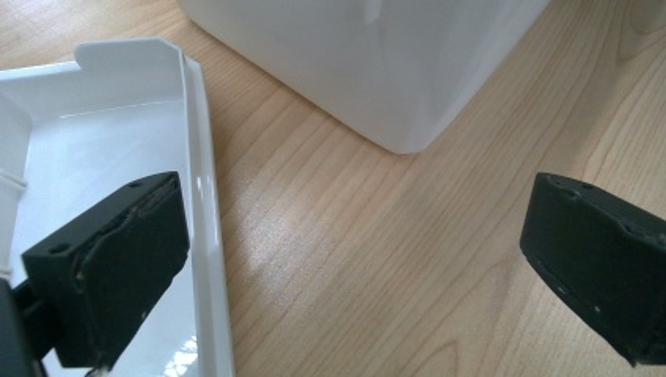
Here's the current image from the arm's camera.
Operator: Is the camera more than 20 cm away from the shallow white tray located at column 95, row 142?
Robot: No.
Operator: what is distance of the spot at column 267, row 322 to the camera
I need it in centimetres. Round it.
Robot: Approx. 13 cm.
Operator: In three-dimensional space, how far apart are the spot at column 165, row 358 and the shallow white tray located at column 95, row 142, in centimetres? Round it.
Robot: Approx. 10 cm.
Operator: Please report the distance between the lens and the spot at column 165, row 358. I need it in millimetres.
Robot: Approx. 123 mm.
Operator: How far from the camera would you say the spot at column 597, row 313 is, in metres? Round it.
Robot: Approx. 0.07 m.
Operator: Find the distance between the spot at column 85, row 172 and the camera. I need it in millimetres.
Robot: Approx. 152 mm.
